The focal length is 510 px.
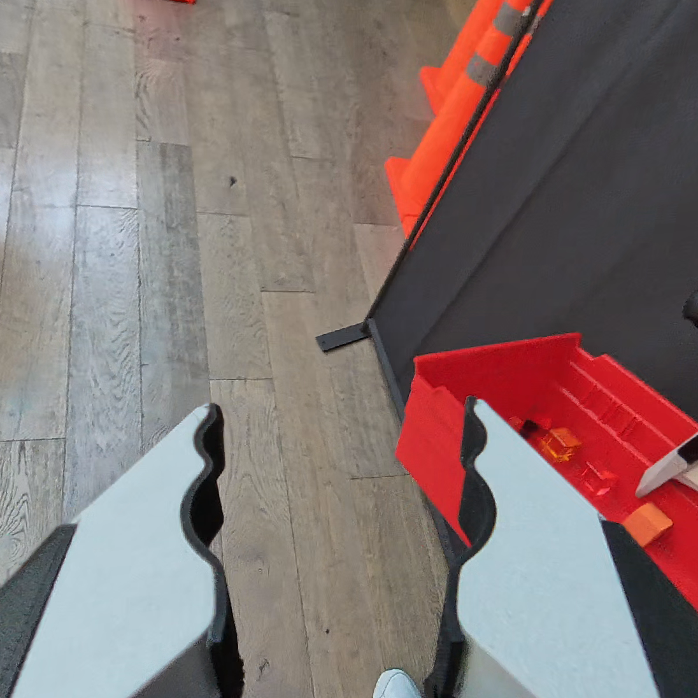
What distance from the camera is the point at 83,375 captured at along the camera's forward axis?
1.269 meters

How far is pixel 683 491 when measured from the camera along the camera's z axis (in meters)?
0.428

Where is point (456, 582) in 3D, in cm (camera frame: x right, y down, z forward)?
(1.7, 3.7, 7.5)

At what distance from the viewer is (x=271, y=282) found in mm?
1593

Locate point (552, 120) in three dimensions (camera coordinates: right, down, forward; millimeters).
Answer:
(326, -349, 918)

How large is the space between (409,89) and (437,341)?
157.5cm

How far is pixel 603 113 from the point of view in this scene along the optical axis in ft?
2.713

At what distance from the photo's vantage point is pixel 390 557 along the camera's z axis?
3.828 feet

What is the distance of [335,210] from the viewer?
1.847 m

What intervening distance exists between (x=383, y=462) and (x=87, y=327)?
0.840 m

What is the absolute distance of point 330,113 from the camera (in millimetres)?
2160

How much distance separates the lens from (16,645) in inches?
2.48

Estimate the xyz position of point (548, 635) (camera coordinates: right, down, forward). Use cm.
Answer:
(2.7, 4.0, 6.4)

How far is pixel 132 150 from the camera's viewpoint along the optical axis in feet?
5.828
